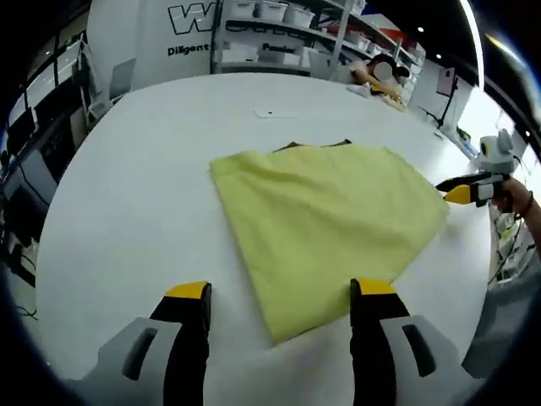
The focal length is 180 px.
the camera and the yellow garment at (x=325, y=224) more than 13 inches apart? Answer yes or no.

no

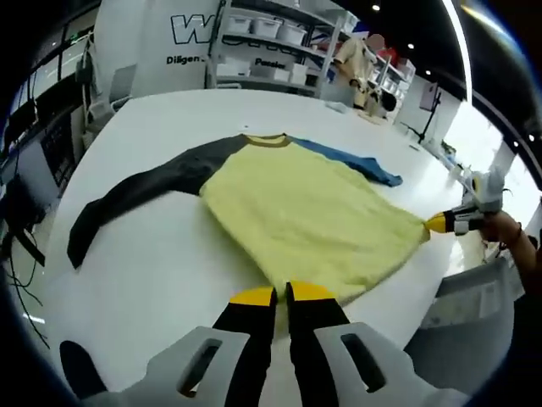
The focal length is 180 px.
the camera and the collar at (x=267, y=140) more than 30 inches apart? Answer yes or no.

no

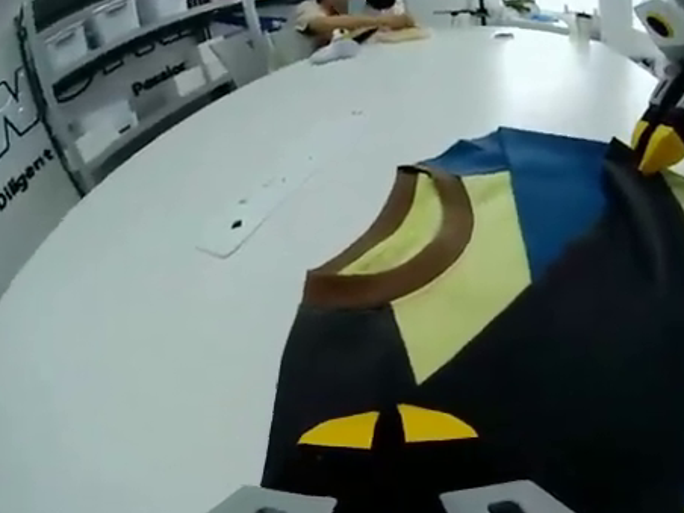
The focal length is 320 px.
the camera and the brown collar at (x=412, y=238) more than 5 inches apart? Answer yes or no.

yes

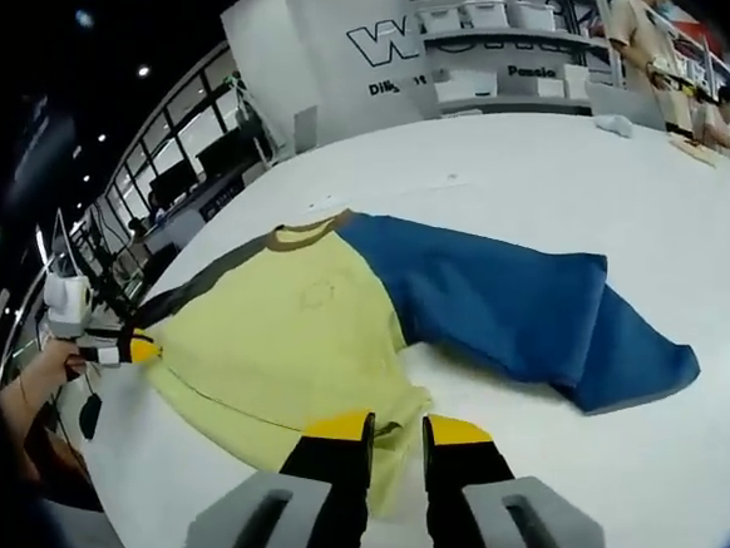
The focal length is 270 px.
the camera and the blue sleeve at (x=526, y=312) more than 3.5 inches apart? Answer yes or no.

yes

